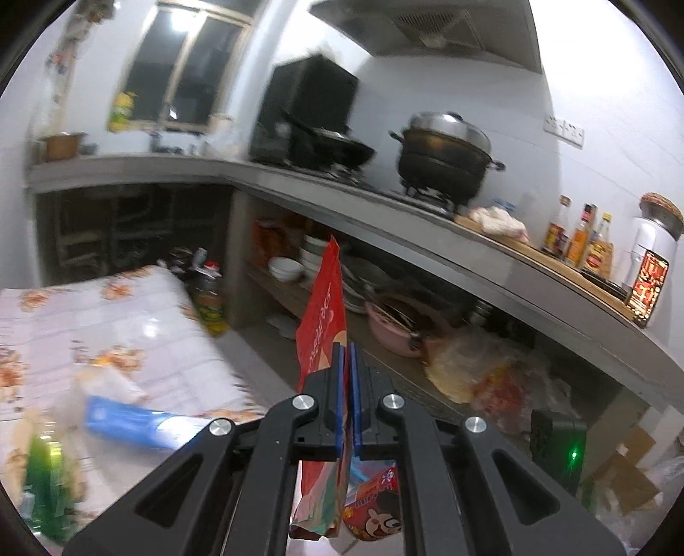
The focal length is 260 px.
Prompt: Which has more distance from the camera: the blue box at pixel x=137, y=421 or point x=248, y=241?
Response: Point x=248, y=241.

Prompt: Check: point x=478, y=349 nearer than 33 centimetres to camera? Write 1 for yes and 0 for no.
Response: 0

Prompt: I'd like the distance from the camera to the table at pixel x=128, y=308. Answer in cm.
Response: 43.7 centimetres.

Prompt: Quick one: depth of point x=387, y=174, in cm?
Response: 114.5 centimetres.

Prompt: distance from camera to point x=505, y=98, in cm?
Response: 70.9 centimetres.

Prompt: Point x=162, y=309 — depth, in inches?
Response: 18.9 inches.

